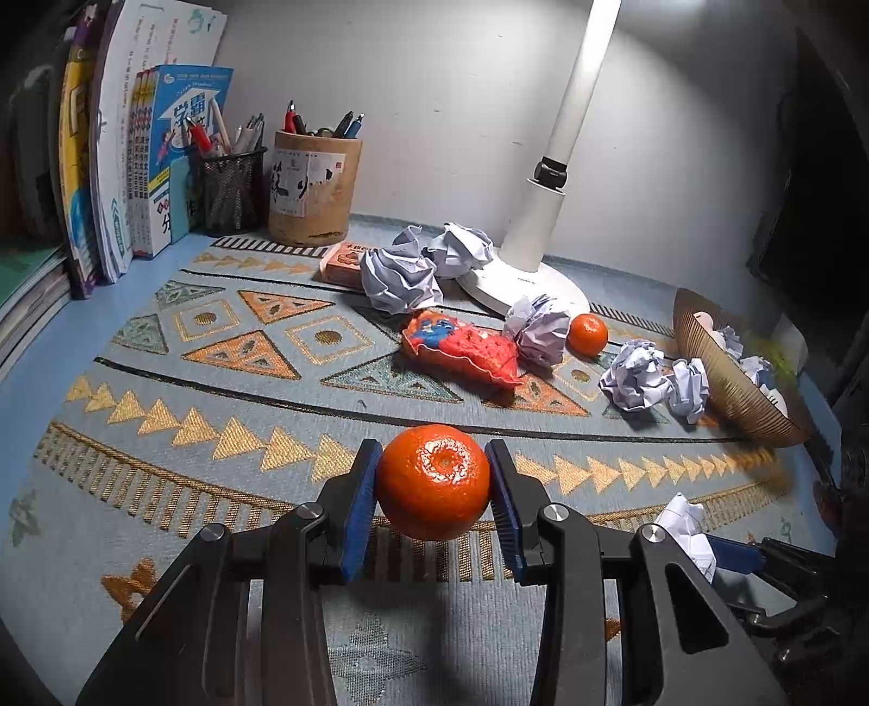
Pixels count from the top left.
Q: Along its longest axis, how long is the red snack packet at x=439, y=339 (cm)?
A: 8.0 cm
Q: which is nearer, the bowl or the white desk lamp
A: The bowl
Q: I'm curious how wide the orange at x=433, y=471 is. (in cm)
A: 3.6 cm
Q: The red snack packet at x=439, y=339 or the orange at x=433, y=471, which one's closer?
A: The orange
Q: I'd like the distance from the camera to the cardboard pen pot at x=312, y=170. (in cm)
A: 26.8 cm
